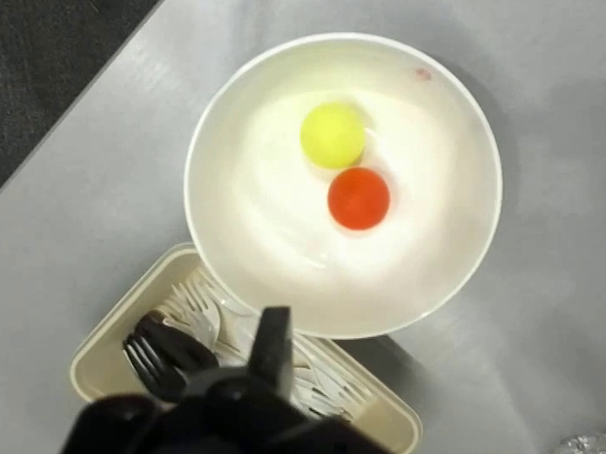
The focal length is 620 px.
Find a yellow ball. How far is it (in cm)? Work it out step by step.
Position in the image: (334, 136)
Edge pixels: (332, 101), (332, 169)
Apparent size = 169 - 101 = 68 px
Actual size ≈ 4.1 cm
Distance = focal length × actual size / apparent size = 620 × 4.1 / 68 = 37.4 cm
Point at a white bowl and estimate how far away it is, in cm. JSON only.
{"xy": [434, 239], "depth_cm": 38.8}
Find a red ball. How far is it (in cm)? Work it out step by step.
Position in the image: (358, 199)
Edge pixels: (359, 167), (359, 230)
Apparent size = 230 - 167 = 63 px
Actual size ≈ 3.9 cm
Distance = focal length × actual size / apparent size = 620 × 3.9 / 63 = 38.4 cm
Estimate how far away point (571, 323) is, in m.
0.45
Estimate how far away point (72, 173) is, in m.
0.42
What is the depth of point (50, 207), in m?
0.43
